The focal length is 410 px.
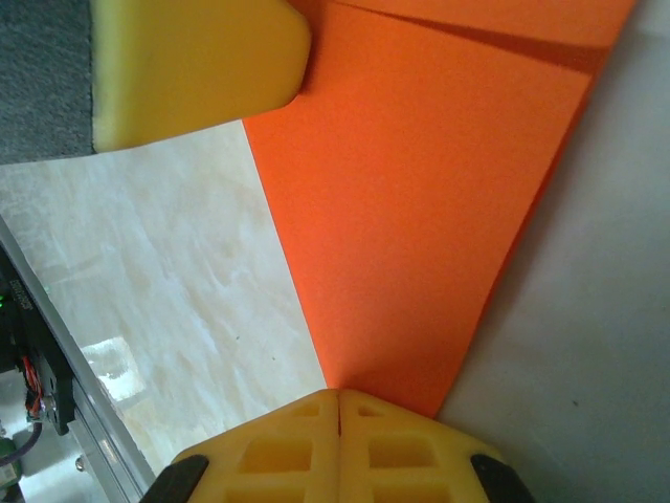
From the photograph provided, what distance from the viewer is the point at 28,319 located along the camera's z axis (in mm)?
315

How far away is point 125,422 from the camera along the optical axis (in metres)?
0.216

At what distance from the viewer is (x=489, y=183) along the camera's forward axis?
0.061m

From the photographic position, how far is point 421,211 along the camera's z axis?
0.229ft

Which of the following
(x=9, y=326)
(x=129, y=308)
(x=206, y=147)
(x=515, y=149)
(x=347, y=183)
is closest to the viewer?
(x=515, y=149)

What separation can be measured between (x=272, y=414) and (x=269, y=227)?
44mm

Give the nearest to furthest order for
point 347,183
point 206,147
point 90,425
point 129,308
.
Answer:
point 347,183 < point 206,147 < point 129,308 < point 90,425

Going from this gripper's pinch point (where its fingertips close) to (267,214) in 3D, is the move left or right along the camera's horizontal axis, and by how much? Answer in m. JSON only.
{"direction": "left", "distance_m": 0.017}

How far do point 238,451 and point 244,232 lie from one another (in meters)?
0.058

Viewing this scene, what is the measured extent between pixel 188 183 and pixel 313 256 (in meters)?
0.056

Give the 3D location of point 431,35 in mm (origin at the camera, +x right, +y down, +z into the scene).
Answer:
(15, -34, 63)

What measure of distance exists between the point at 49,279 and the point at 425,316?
28.2 centimetres

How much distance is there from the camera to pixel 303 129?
0.277 ft

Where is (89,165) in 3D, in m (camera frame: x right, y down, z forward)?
(-0.107, -0.040, 0.178)

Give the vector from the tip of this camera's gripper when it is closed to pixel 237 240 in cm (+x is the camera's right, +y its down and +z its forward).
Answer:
(-2.7, -4.0, 1.9)

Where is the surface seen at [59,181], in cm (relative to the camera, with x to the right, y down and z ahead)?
(-14.4, -3.9, 21.2)

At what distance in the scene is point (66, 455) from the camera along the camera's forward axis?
1.075 feet

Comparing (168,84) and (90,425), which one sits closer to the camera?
(168,84)

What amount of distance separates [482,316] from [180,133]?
58mm

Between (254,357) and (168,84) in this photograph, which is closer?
(168,84)

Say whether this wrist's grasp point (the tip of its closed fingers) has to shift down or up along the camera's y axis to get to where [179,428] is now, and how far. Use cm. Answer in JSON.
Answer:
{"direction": "down", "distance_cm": 3.4}

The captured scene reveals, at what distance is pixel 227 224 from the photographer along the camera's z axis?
0.372 feet

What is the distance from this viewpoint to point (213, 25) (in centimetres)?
6.1

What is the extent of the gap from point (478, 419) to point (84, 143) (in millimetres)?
79

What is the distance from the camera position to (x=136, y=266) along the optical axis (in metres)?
0.164

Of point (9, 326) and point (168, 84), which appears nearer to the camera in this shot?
point (168, 84)

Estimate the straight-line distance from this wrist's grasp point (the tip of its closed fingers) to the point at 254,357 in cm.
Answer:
3.4
